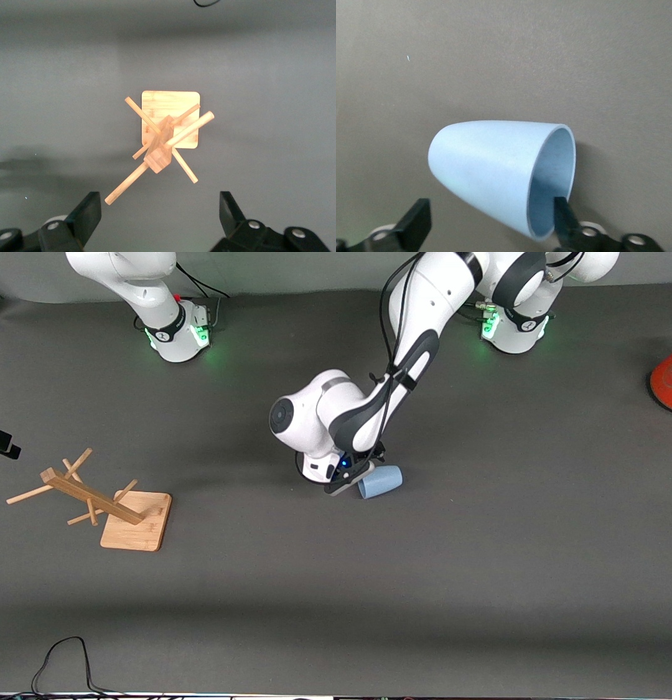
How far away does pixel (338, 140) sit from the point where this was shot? Depth: 37.5 cm.
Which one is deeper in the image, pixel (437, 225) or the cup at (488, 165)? Probably pixel (437, 225).
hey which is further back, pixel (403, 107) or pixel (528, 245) My answer is pixel (403, 107).
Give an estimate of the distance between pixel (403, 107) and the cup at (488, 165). They're about 20.3 cm apart.
